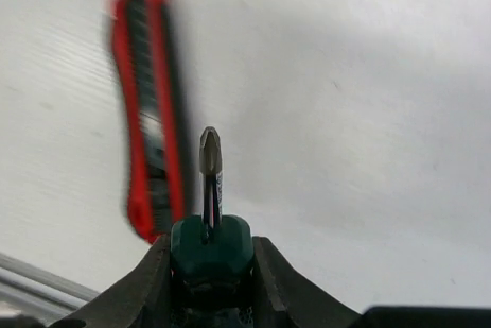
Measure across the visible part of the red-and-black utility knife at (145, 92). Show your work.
Real size ~ 2.9 cm
Opposite edges: (123, 94), (181, 89)
Size in the image = sqrt((181 - 123)**2 + (94 - 89)**2) = 58 px
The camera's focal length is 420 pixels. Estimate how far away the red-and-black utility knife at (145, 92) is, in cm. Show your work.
Depth = focal length * real size / size in the image = 420 * 2.9 / 58 = 21.0 cm
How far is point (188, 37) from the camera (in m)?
0.203
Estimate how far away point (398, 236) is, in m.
0.222
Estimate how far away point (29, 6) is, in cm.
21.1
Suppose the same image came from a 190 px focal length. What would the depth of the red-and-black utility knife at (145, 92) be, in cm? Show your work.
Depth = focal length * real size / size in the image = 190 * 2.9 / 58 = 9.5 cm
